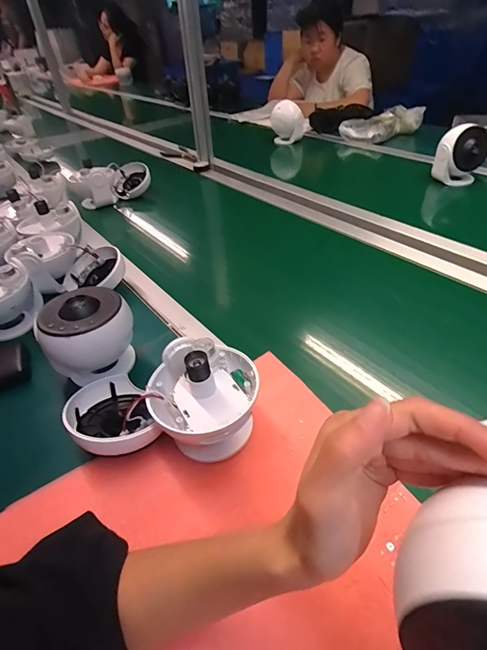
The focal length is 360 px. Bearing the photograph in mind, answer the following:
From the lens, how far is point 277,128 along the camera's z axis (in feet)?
4.352

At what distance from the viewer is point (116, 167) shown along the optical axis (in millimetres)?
991

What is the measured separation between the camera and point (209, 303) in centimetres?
146.6

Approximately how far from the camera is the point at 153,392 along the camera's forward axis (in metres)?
0.382

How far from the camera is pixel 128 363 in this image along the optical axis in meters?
0.541

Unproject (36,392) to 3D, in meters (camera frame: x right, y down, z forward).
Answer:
(-0.288, 0.095, 0.509)

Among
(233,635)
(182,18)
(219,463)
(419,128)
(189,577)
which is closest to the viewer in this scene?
(189,577)

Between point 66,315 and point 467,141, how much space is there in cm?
100.2

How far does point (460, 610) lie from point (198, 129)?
1251 millimetres

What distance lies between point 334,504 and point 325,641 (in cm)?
20.5

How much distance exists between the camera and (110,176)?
3.216 ft

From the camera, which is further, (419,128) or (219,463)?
(419,128)

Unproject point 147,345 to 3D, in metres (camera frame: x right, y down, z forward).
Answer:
(-0.150, 0.033, 0.572)

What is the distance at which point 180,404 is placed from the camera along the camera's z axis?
381 mm

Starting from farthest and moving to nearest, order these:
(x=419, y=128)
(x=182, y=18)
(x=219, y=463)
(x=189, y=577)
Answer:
(x=419, y=128) → (x=182, y=18) → (x=219, y=463) → (x=189, y=577)

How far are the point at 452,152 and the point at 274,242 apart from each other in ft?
1.913

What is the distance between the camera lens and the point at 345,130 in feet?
4.255

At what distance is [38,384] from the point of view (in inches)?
20.46

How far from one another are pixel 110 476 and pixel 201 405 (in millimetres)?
127

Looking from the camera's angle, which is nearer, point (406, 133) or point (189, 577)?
point (189, 577)

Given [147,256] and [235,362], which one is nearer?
[235,362]

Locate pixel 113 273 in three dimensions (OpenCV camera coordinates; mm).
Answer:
(-225, -89, 630)

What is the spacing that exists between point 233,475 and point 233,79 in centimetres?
211.2
